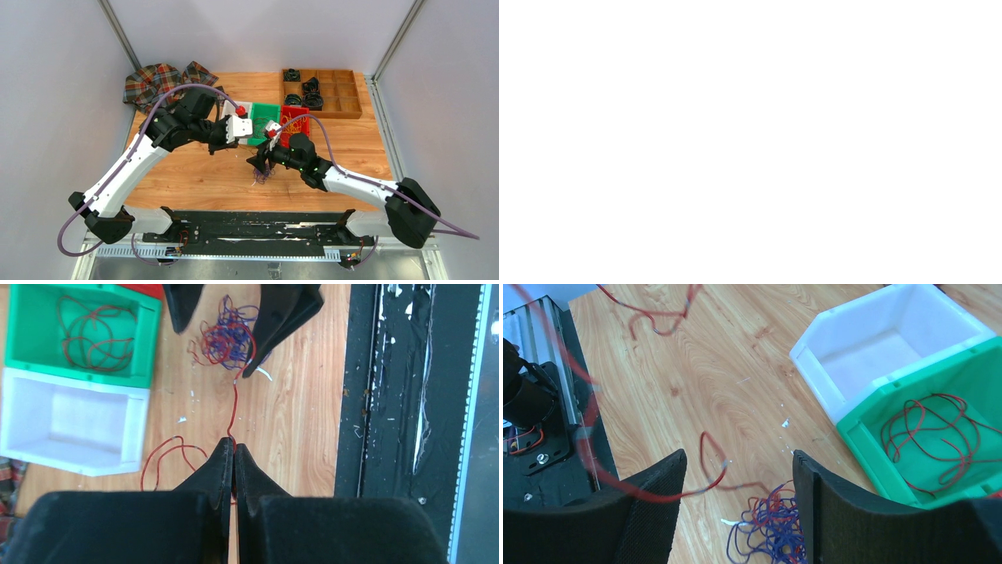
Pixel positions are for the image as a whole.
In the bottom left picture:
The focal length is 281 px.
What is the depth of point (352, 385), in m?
0.387
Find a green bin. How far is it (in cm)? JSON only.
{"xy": [144, 343], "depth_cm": 37.5}
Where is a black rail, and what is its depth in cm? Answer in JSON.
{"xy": [396, 382], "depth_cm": 37.3}
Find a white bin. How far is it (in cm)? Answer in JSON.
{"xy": [137, 424], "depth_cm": 39.0}
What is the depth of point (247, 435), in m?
0.407
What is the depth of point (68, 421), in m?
0.442
